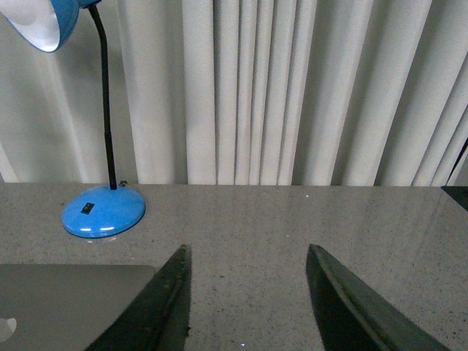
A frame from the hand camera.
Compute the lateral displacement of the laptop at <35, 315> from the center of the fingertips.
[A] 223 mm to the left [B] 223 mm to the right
[A] 223 mm to the left
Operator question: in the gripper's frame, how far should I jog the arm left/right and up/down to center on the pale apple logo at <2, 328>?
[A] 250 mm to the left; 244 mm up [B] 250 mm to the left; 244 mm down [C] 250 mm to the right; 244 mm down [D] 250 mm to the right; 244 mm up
[B] 250 mm to the left; 244 mm down
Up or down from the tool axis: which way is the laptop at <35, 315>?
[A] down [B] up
[A] down
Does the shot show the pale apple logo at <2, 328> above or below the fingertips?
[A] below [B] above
[A] below
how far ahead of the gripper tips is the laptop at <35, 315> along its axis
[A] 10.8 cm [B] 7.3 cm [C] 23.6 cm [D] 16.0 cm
[D] 16.0 cm
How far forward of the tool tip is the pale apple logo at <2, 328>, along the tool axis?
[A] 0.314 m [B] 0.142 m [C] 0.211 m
[B] 0.142 m
